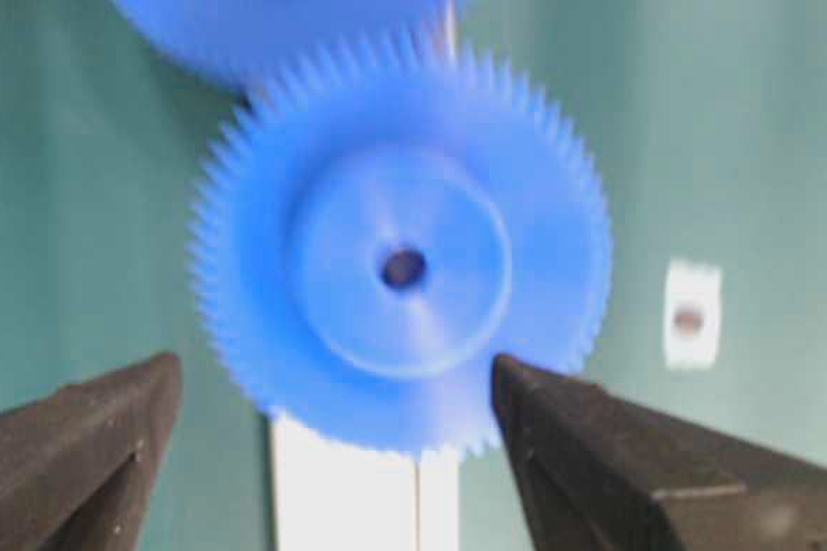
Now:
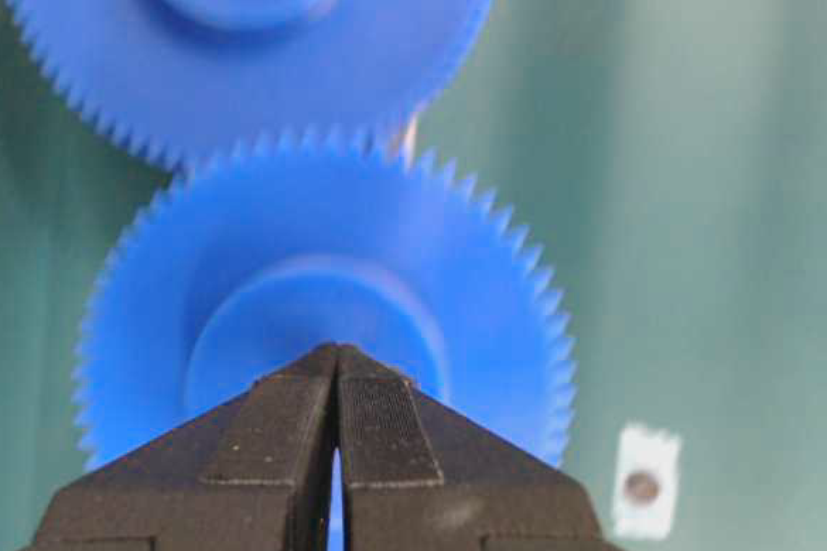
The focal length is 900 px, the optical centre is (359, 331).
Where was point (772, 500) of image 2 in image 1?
[803, 320]
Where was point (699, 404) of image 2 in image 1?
[735, 243]
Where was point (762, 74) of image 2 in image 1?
out of view
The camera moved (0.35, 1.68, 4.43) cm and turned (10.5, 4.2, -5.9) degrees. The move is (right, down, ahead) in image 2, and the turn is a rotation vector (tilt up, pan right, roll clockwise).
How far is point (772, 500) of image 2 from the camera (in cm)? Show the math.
Match in image 1: (803, 320)
Lens distortion: small
Corrected for the turn = (803, 320) rotated by (-10.5, -4.2, 5.9) degrees = (722, 526)
Disparity in x = 722 − 772 = -50 px
Pixels from centre = 722 − 359 = 363 px
Depth = (focal length × move right − pixels from centre × move ahead) / disparity = (900 × 0.35 − 363 × 4.43) / (-50) = (315 − 1608.09) / (-50) = -1293.09 / (-50) = 25.9 cm
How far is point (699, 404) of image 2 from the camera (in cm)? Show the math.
Match in image 1: (735, 243)
Lens distortion: small
Corrected for the turn = (735, 243) rotated by (-10.5, -4.2, 5.9) degrees = (659, 443)
Disparity in x = 659 − 699 = -40 px
Pixels from centre = 659 − 359 = 300 px
Depth = (focal length × move right − pixels from centre × move ahead) / disparity = (900 × 0.35 − 300 × 4.43) / (-40) = (315 − 1329) / (-40) = -1014 / (-40) = 25.4 cm
